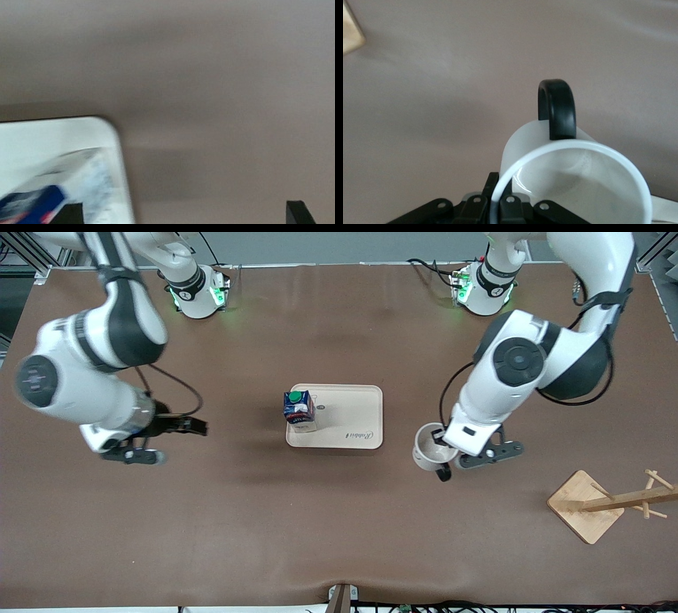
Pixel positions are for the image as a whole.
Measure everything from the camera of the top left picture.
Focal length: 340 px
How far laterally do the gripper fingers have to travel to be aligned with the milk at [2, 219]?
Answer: Left: 183 millimetres
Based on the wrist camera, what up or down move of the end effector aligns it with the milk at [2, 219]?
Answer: Down: 87 millimetres
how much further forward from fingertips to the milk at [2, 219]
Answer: Approximately 151 millimetres
